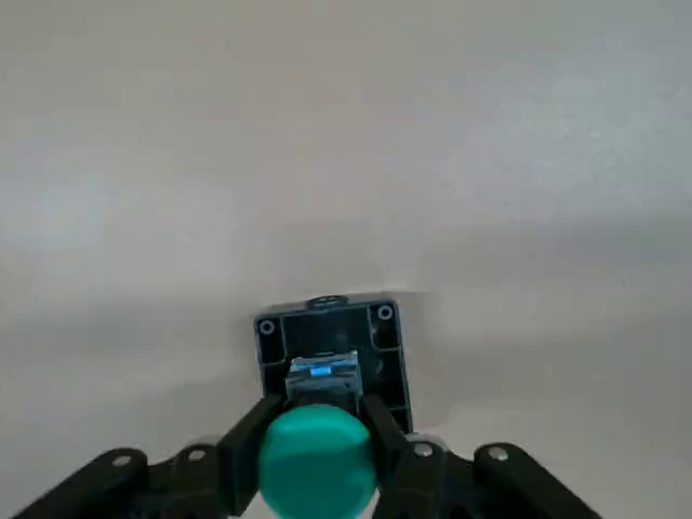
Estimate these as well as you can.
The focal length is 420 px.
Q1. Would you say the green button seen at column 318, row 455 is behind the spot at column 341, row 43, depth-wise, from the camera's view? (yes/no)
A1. No

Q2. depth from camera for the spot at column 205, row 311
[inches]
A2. 9

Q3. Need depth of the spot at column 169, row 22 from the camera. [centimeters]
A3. 23

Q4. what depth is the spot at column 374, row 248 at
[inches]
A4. 9

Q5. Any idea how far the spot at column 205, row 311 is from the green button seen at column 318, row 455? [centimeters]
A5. 14

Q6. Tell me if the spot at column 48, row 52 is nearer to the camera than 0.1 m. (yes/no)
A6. No

